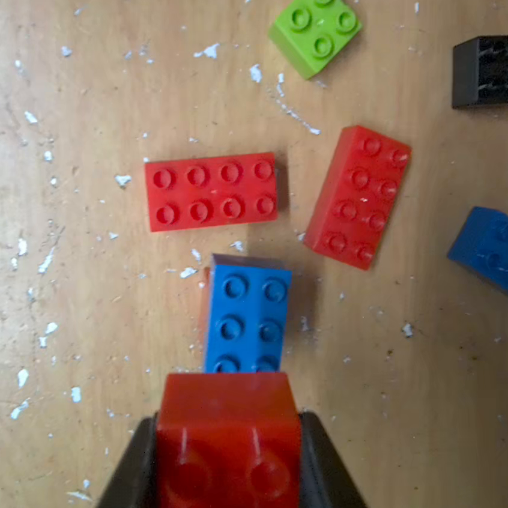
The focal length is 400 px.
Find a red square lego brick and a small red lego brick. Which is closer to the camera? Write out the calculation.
Red square lego brick: at (229, 420), depth ~ 8.1 cm
Small red lego brick: at (370, 160), depth ~ 20.1 cm
Depths: 8.1 < 20.1
Answer: red square lego brick
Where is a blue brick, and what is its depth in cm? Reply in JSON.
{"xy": [498, 248], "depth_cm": 21.2}
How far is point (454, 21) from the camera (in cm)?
21.7
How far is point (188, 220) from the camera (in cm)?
19.5
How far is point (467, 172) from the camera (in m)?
0.226
